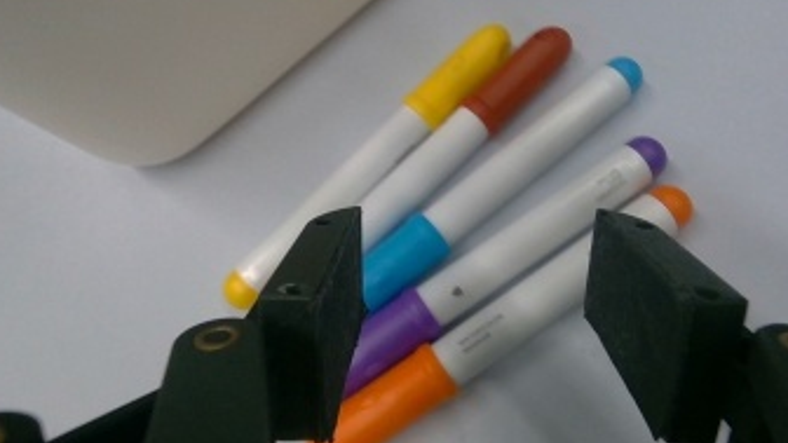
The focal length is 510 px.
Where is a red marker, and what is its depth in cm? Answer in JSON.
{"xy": [463, 132], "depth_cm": 17.5}
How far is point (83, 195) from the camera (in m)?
0.21
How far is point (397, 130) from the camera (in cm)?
17.9
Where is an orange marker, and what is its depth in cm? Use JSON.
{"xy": [493, 336], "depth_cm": 14.8}
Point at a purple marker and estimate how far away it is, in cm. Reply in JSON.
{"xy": [514, 254], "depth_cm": 15.7}
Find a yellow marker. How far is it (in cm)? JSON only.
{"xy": [383, 148], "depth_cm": 17.7}
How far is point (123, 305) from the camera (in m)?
0.19
